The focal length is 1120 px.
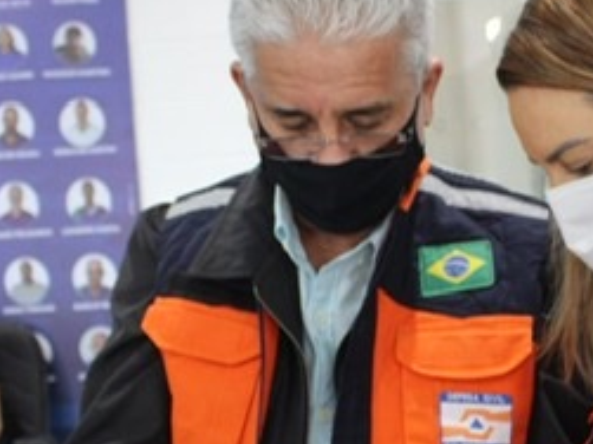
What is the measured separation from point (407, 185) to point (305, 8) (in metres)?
0.23

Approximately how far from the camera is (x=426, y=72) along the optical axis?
1291 millimetres

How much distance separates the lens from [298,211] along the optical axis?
4.28ft

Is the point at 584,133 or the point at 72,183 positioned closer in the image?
the point at 584,133

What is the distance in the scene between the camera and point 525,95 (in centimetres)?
107

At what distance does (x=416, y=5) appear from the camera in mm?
1238

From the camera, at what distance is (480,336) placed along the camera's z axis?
1216mm

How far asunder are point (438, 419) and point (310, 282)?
0.23 m

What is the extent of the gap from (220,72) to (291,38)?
9.95ft

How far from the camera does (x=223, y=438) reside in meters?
1.25

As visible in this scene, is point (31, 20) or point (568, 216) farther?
point (31, 20)

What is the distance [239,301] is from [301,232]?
0.13m

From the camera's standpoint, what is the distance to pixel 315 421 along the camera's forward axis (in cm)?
126

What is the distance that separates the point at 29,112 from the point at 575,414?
3.37 meters

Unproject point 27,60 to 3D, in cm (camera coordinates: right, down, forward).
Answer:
(-96, -58, 428)

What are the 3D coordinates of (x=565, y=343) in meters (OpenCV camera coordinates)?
(0.30, 0.13, 1.21)

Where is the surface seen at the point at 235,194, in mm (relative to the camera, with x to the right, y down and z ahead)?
(-71, -31, 1358)

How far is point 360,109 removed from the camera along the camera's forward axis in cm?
124

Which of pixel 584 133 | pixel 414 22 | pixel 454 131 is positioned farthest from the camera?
pixel 454 131

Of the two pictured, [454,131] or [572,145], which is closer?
[572,145]

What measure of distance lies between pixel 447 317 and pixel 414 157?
193mm

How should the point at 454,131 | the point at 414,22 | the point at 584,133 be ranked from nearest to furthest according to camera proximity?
1. the point at 584,133
2. the point at 414,22
3. the point at 454,131

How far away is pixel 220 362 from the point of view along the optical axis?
1.25 meters
